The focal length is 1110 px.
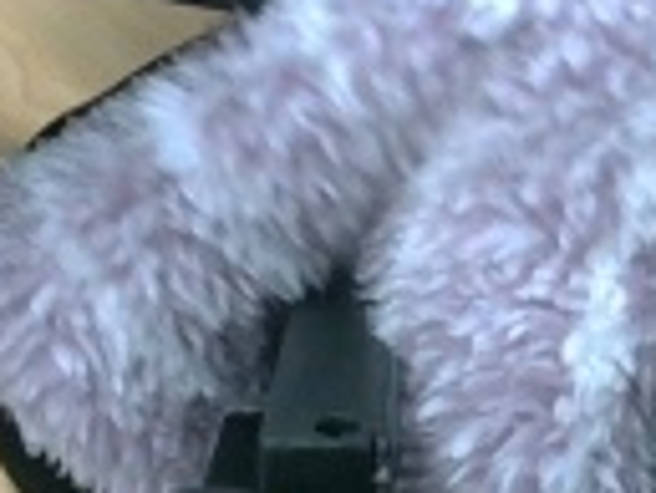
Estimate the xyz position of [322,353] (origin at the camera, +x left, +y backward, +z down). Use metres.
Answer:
(0.000, -0.087, 0.008)

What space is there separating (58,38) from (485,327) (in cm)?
35.4

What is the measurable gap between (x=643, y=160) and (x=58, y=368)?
2.00 inches

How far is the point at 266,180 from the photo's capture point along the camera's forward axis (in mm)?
93

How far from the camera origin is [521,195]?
0.090 meters

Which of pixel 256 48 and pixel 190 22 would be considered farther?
pixel 190 22

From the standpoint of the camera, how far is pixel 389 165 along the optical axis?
94mm

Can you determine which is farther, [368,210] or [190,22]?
[190,22]

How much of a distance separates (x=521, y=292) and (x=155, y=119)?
3.5 cm

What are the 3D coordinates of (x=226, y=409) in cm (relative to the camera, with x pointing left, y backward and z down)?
(0.9, -9.5, 1.4)

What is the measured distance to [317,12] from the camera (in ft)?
0.316

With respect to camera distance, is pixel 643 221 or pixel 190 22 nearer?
pixel 643 221

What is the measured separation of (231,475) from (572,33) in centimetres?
4.5

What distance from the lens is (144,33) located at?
16.20 inches

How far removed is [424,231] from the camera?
9.2cm

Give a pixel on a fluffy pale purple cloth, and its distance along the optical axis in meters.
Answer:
(536, 287), 0.088 meters

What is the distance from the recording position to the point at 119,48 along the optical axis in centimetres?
40.5

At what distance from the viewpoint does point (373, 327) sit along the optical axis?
0.300 ft
